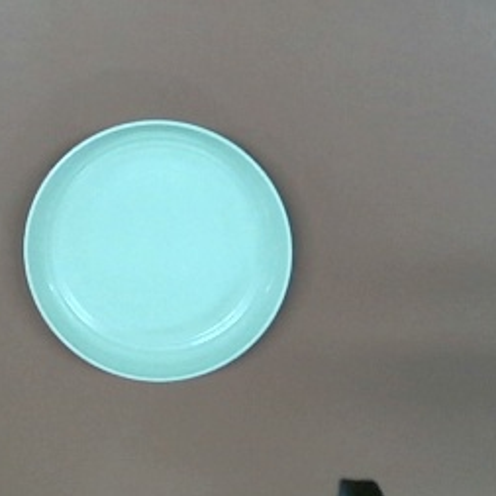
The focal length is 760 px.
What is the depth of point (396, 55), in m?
0.553
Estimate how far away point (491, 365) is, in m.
0.596
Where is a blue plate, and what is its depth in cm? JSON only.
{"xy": [155, 242], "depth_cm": 57.9}
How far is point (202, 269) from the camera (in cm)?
58.2
